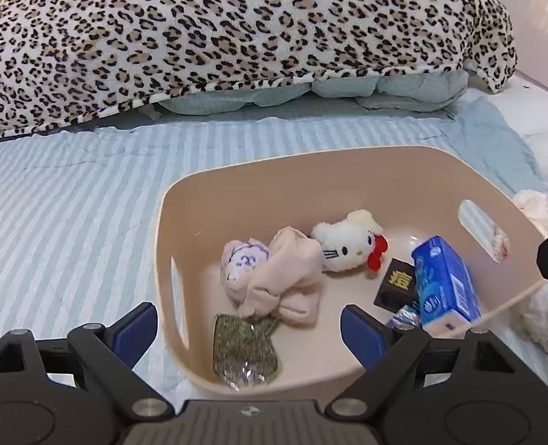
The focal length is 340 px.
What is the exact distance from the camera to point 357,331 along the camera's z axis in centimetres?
12.8

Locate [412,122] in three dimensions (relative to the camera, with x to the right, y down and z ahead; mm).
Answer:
(289, -206, 643)

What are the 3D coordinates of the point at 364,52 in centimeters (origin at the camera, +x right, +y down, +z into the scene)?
(17.3, -31.4, 56.2)

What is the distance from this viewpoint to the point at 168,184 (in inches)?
17.76

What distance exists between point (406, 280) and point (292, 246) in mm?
121

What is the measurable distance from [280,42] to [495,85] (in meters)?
0.53

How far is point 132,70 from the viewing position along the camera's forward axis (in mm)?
518

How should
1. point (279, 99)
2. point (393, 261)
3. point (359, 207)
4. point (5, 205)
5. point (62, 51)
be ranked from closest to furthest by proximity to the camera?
point (393, 261) → point (359, 207) → point (5, 205) → point (62, 51) → point (279, 99)

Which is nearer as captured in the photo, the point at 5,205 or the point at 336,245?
the point at 336,245

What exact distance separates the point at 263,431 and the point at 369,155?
0.31m

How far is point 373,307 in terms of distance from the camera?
0.32 m

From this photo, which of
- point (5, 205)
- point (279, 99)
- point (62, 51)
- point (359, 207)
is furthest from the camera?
point (279, 99)

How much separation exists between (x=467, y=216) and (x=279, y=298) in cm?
21.6

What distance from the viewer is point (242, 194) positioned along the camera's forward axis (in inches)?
12.23

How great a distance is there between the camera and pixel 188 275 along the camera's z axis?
29.3 cm

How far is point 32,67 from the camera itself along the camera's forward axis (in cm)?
47.8

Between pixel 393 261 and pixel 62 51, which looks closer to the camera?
pixel 393 261

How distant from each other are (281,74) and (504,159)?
1.489 ft

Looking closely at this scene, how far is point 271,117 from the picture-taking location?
0.62 metres

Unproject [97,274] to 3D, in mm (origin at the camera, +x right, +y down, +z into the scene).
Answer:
(-185, 55, 321)

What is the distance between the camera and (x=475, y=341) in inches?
3.32

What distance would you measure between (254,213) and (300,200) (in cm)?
4.7

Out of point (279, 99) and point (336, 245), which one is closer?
point (336, 245)
